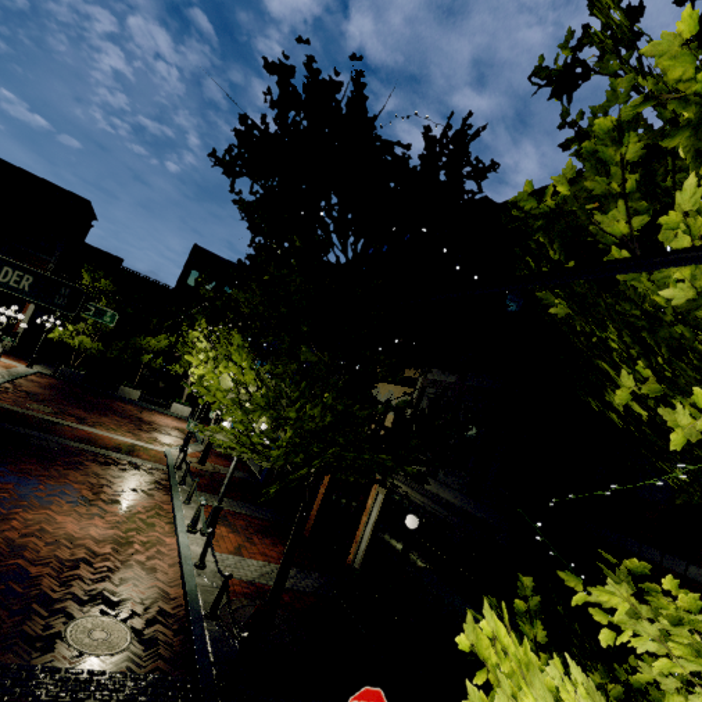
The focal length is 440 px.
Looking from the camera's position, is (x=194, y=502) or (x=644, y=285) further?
(x=194, y=502)

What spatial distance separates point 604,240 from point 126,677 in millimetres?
8121

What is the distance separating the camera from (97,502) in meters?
12.2

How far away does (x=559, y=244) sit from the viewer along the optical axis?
98.8 inches

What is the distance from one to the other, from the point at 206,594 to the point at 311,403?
517 cm

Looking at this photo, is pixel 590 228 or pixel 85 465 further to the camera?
pixel 85 465

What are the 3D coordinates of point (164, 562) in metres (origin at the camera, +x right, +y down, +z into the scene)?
(-4.27, 4.84, 10.24)

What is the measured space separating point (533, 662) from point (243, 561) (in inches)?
443

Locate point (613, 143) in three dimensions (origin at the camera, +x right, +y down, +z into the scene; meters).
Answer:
(1.36, -1.07, 2.27)

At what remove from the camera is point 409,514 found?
1138 centimetres

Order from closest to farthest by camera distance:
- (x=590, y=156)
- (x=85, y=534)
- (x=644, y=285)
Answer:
(x=644, y=285)
(x=590, y=156)
(x=85, y=534)

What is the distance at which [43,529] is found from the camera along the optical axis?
974 centimetres

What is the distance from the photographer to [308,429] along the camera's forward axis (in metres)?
7.26

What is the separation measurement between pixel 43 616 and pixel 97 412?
18505 mm

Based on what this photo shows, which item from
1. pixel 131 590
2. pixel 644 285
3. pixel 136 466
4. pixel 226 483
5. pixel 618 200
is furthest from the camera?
pixel 136 466

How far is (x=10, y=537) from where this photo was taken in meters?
8.94

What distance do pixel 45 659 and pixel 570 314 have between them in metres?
8.05

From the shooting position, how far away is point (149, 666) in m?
6.85

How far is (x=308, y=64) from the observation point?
633cm

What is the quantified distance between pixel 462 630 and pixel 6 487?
36.5 feet

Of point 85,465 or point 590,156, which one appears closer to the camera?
point 590,156

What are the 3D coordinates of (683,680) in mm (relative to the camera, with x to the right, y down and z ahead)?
(2631, 2608, 3492)

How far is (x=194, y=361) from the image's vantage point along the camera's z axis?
20264 millimetres
